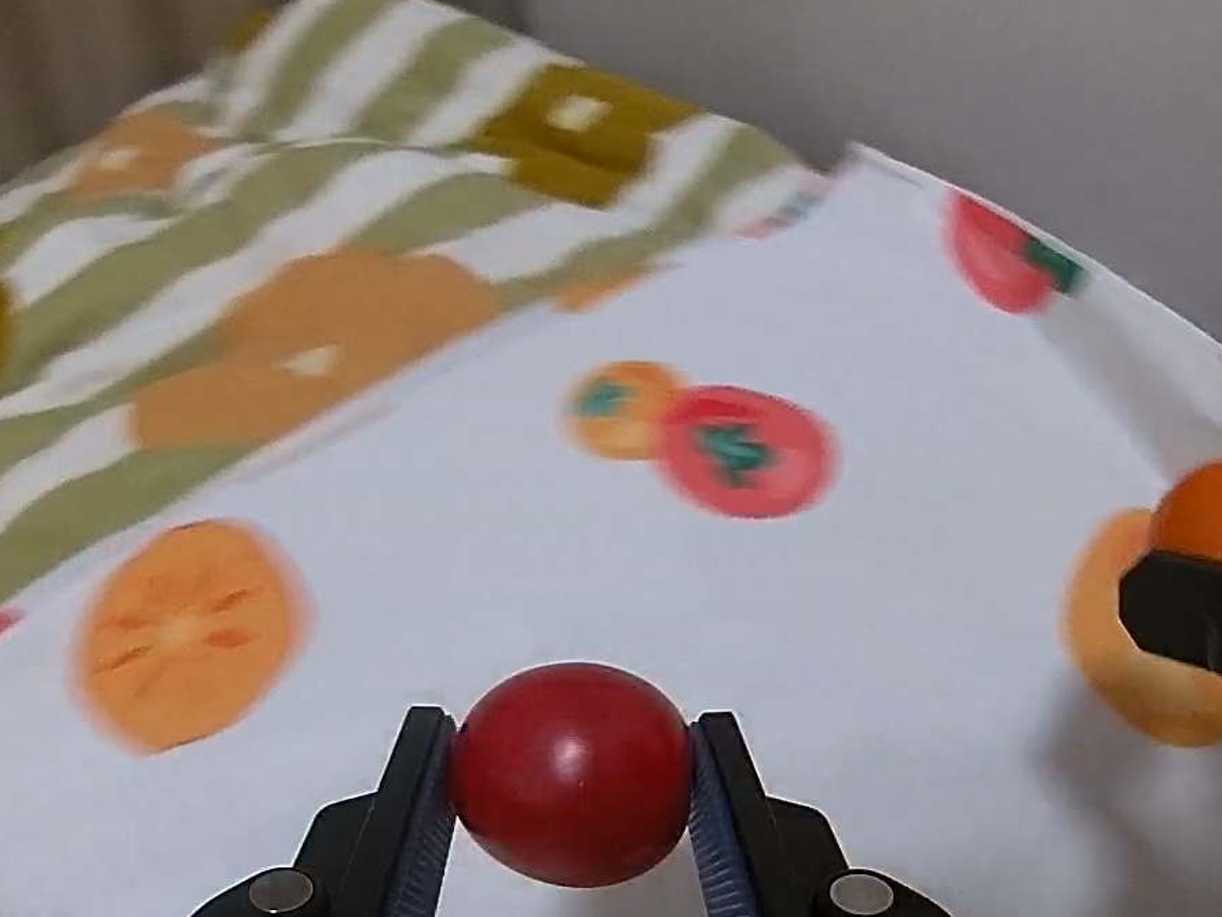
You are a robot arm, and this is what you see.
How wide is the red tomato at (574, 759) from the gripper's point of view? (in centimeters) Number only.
3.2
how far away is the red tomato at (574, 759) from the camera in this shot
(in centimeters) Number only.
10.3
